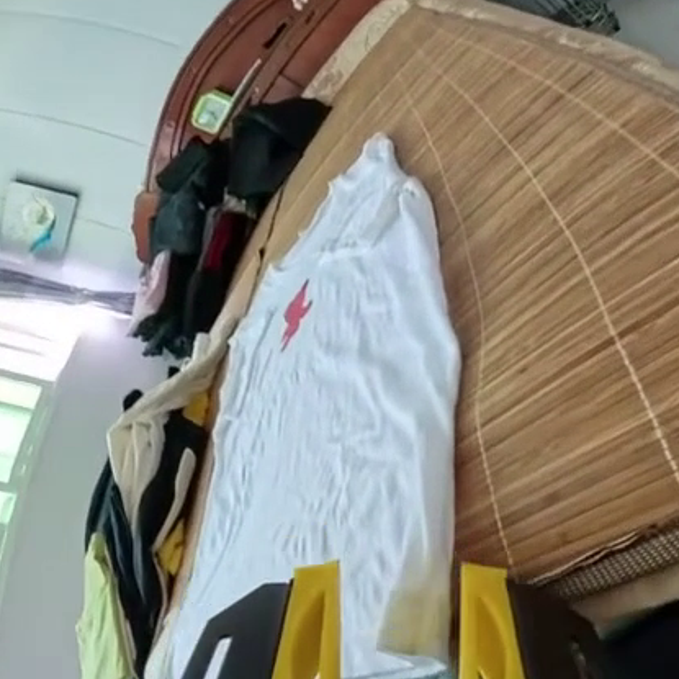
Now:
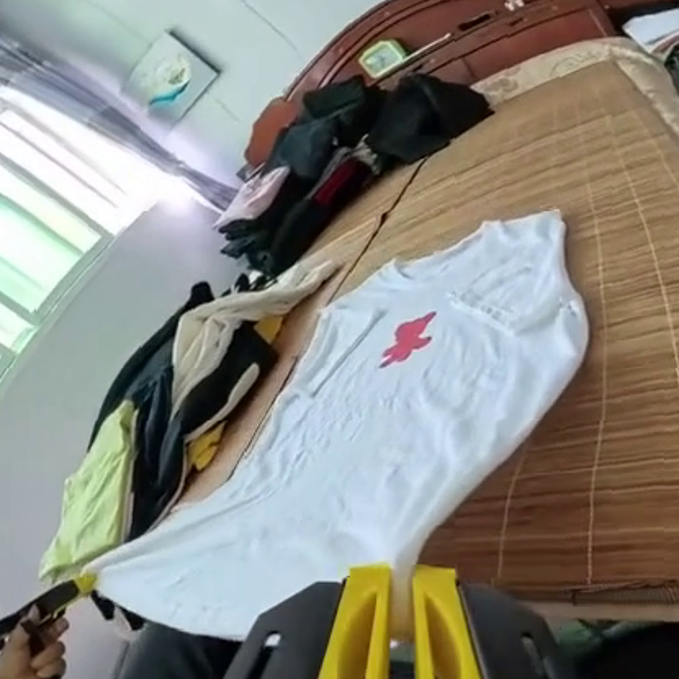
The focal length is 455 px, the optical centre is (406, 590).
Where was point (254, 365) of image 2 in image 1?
[188, 450]
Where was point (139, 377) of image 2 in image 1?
[104, 505]
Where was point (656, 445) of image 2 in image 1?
[556, 317]
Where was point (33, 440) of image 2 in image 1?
[52, 596]
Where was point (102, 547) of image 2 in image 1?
out of view
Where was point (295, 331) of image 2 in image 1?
[216, 400]
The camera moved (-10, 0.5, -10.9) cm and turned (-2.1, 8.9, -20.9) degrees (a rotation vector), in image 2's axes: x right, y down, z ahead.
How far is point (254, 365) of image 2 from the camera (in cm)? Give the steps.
In image 1: (188, 450)
Lens distortion: too large to triangulate
Depth by eye ≈ 81.8 cm
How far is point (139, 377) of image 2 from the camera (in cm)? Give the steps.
In image 1: (104, 505)
Lens distortion: too large to triangulate
Depth by eye ≈ 97.8 cm
